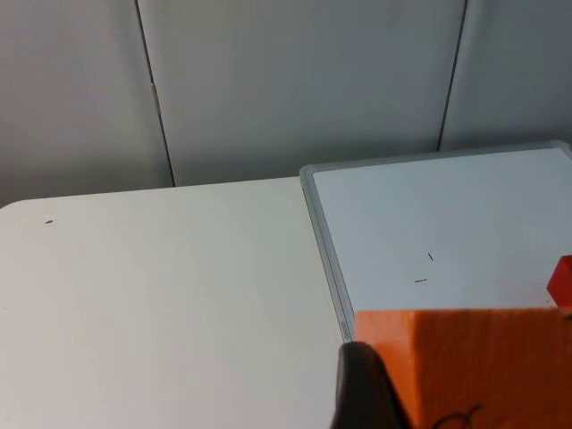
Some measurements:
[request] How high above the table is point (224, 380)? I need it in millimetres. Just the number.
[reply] 0
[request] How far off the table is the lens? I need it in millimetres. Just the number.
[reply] 460
